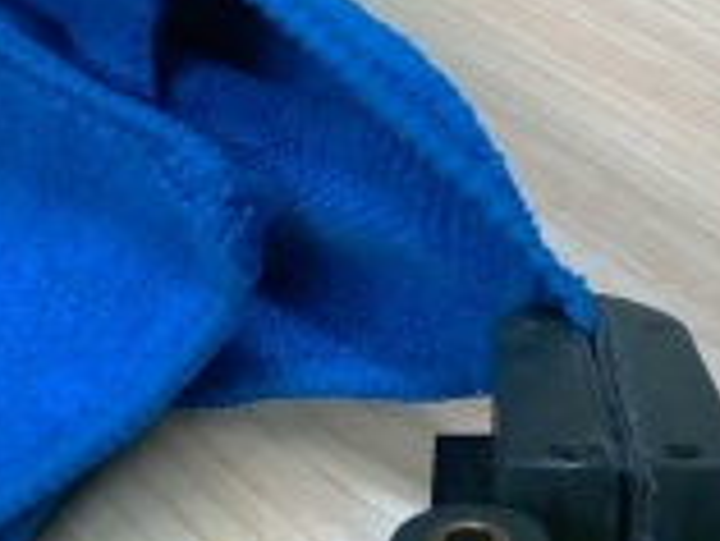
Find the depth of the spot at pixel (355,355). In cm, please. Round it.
15 cm.
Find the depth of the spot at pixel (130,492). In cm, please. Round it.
16 cm.
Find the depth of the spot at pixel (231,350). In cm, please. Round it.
16 cm.
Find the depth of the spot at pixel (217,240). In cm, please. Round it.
15 cm.
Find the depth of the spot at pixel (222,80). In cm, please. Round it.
18 cm.
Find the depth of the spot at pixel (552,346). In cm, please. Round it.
10 cm.
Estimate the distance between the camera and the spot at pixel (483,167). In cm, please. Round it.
Looks like 12 cm.
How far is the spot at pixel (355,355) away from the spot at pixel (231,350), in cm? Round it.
approx 2 cm
